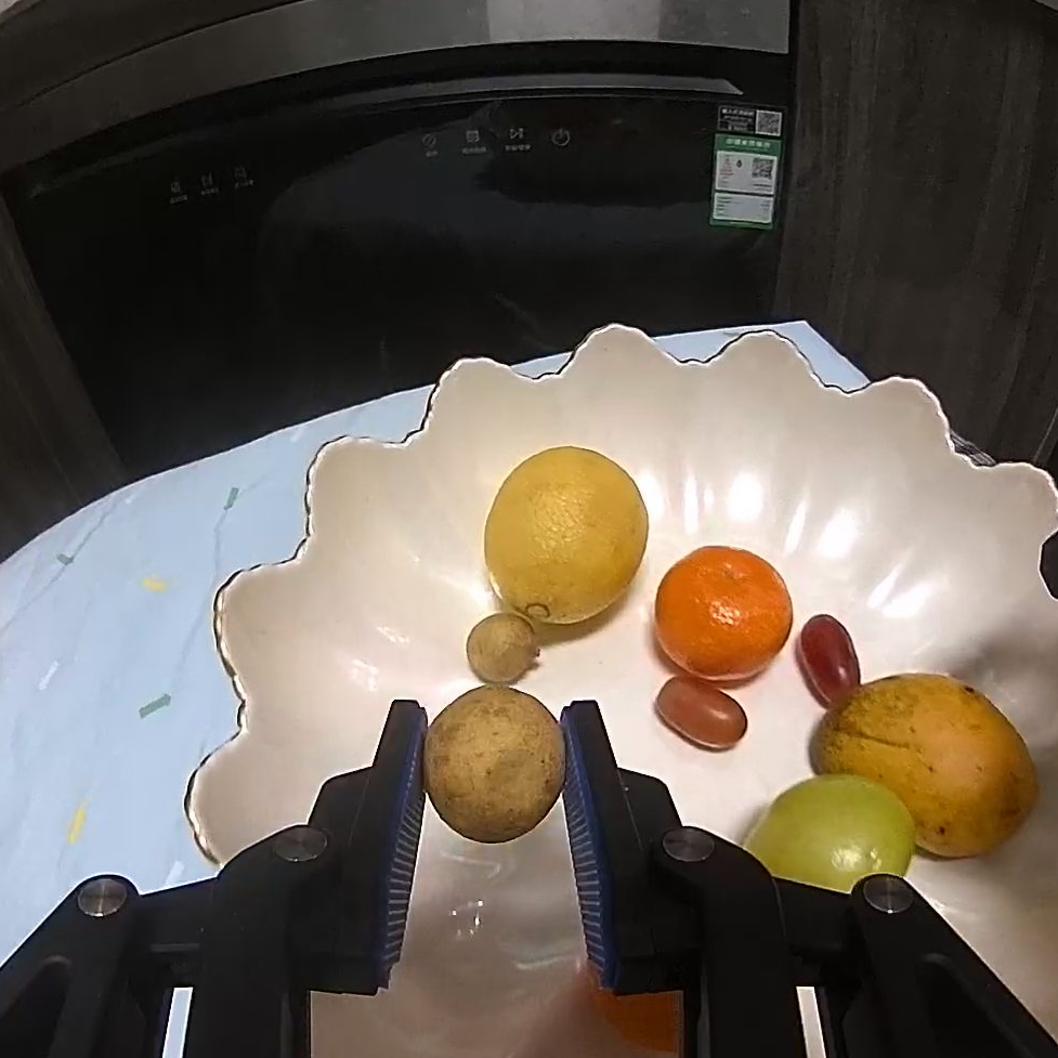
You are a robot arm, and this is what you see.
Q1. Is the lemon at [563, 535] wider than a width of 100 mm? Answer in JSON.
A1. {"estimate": false}

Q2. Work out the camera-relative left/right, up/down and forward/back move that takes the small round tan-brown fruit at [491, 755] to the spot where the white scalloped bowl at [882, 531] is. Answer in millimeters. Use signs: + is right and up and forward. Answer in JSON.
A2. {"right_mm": 149, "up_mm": 41, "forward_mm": 120}

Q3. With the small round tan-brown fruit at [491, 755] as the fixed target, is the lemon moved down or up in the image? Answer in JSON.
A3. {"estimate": "down"}

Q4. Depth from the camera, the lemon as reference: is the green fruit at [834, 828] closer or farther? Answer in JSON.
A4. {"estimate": "closer"}

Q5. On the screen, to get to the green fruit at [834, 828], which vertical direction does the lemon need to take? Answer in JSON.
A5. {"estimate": "down"}

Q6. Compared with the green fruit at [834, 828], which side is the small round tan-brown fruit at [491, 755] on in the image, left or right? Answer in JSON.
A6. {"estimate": "left"}

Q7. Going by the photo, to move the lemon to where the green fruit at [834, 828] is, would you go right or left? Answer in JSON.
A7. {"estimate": "right"}

